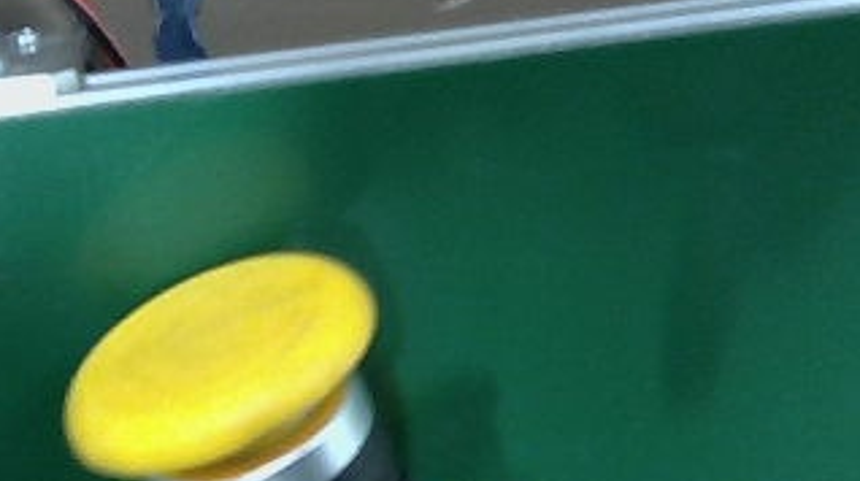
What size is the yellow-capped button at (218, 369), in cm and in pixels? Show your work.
Physical size ≈ 4.1 cm
Opposite edges: (69, 436), (373, 301)
Size in the image = √((373 - 69)² + (436 - 301)²) = 333 px
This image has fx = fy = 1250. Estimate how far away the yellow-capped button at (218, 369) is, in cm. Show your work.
Distance = focal length · physical size / size in the image = 1250 · 4.1 / 333 = 15.4 cm
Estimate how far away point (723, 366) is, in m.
0.176
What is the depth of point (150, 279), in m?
0.161
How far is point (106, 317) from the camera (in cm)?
16.2
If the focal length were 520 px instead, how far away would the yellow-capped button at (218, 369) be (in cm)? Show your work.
Distance = focal length · physical size / size in the image = 520 · 4.1 / 333 = 6.4 cm
